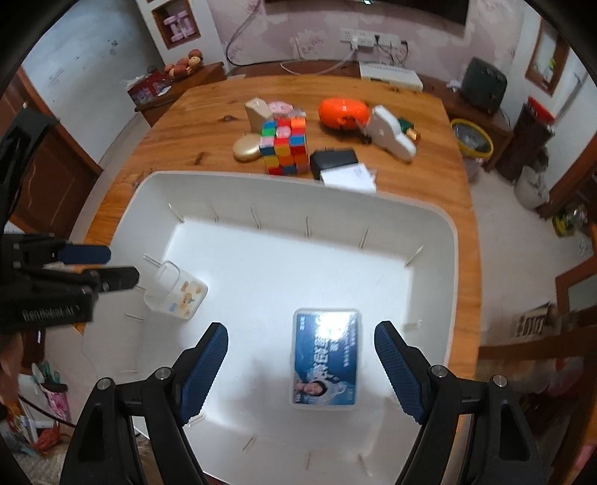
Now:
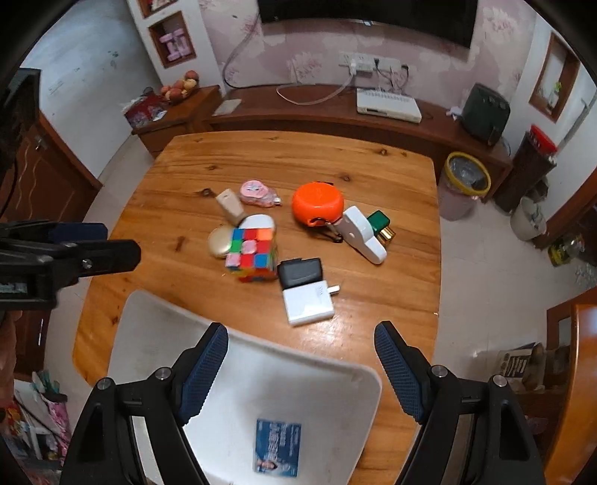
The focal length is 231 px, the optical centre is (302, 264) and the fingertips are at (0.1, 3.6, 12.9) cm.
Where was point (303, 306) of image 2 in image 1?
[343, 183]
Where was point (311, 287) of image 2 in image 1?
[348, 169]
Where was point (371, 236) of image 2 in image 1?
[400, 132]
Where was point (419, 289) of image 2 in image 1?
[450, 186]
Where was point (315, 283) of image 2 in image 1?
[352, 165]
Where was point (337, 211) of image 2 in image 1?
[365, 113]
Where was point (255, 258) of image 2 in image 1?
[290, 140]
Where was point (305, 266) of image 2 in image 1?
[339, 154]
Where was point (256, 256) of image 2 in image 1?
[291, 138]
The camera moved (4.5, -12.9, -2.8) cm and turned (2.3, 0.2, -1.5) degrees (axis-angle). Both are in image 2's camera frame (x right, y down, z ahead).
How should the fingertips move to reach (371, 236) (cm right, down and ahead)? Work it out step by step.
Match in image 1: (400, 132)
Lens distortion: too large to triangulate
Depth by eye ≈ 29.1 cm
Right of the camera ≈ 9.0 cm
Down from the camera ≈ -3.6 cm
From the fingertips = (right, down, depth) - fingertips = (9.0, -3.6, 29.1) - (0.1, 3.6, 12.9) = (8.9, -7.2, 16.2) cm
Between the fingers? no
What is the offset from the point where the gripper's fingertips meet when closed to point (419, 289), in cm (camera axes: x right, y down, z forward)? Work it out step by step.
Match in image 1: (450, 186)
Lens distortion: too large to triangulate
Depth by eye ≈ 29.5 cm
Right of the camera ≈ 16.5 cm
Down from the camera ≈ 3.6 cm
From the fingertips = (right, down, depth) - fingertips = (16.5, 3.6, 29.5) - (0.1, 3.6, 12.9) = (16.4, 0.0, 16.6) cm
Between the fingers? no
